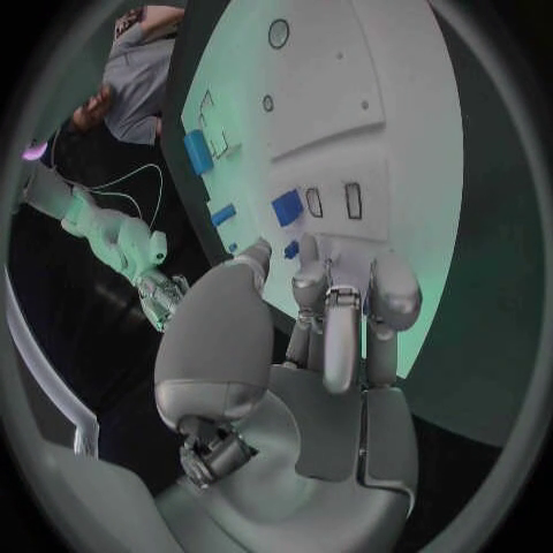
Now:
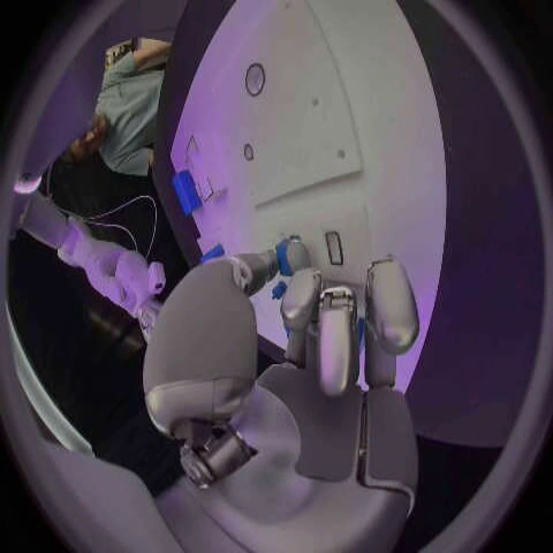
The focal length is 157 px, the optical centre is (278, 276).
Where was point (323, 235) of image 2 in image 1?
[342, 187]
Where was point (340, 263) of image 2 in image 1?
[358, 217]
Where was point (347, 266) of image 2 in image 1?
[365, 220]
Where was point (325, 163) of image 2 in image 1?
[348, 113]
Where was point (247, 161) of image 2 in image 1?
[265, 113]
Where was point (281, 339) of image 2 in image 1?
[289, 307]
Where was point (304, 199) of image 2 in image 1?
[324, 151]
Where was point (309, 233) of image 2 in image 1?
[328, 185]
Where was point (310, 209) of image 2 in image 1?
[330, 160]
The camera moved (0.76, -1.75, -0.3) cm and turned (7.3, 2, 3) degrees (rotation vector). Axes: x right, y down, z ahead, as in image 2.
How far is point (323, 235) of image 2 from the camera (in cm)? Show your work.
In image 1: (342, 187)
Lens distortion: too large to triangulate
Depth by eye ≈ 11.9 cm
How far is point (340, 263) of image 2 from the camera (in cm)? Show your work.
In image 1: (358, 217)
Lens distortion: too large to triangulate
Depth by eye ≈ 12.0 cm
